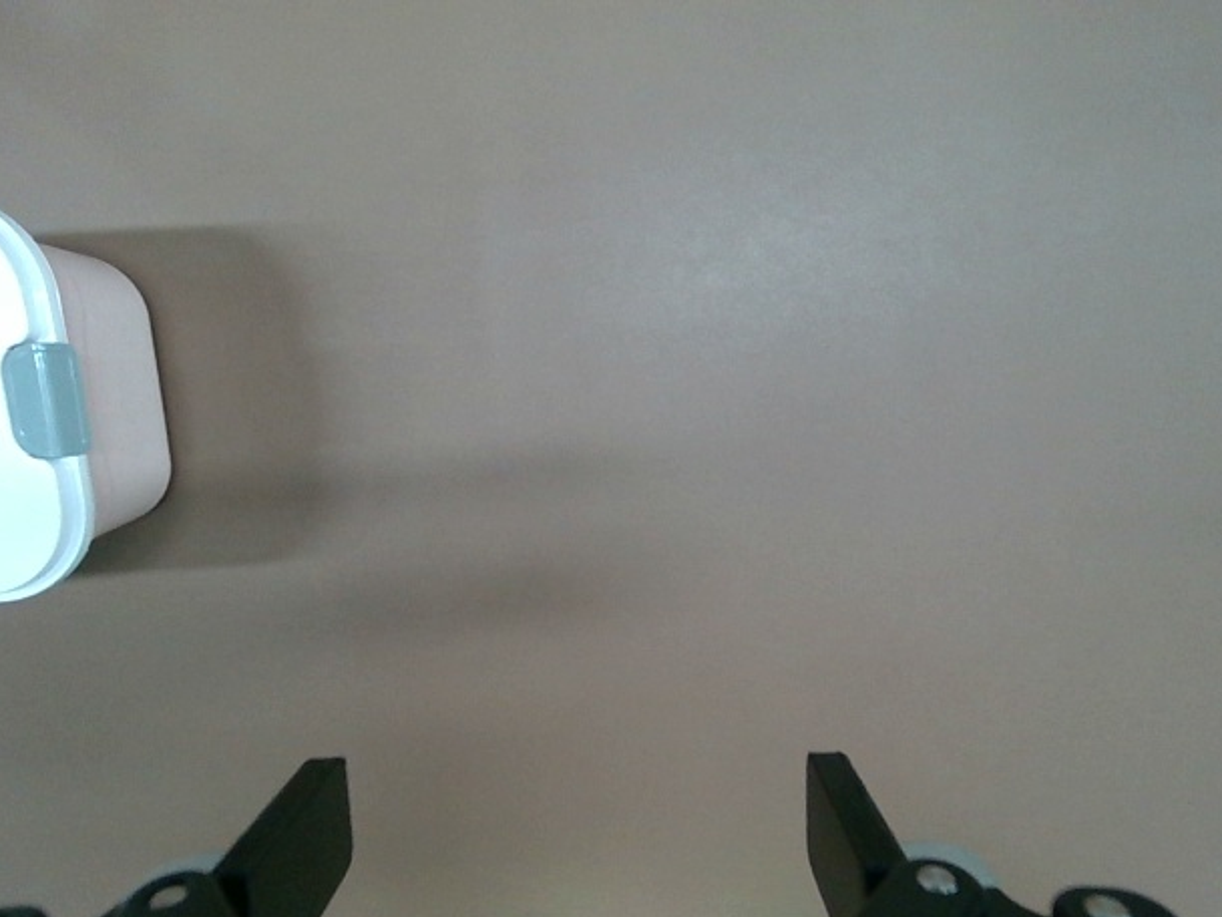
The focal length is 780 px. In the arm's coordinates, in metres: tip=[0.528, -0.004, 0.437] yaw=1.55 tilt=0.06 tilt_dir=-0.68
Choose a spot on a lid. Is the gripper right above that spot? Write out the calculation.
Lid: at (37, 493)
Going straight down, the gripper lands at: (631, 470)
Offset right in the picture ≈ -0.339 m
Offset up in the picture ≈ 0.012 m (measured parallel to the ground, though from here the point appears below the landing spot)
Picture right, in the arm's axes = (cos(yaw), sin(yaw)) = (cos(1.55), sin(1.55)) = (0.021, 1.000)
Picture up, in the arm's axes = (-sin(yaw), cos(yaw)) = (-1.000, 0.021)
Move = offset right × picture right + offset up × picture up = -0.339 × (0.021, 1.000) + 0.012 × (-1.000, 0.021) = (-0.019, -0.339) m
New position = tip + move = (0.528, -0.004) + (-0.019, -0.339) = (0.509, -0.343) m
Distance to move = √((-0.019)² + (-0.339)²) = 0.340 m
Lined up (within 0.02 m)? 0.340 ≥ 0.02, so no
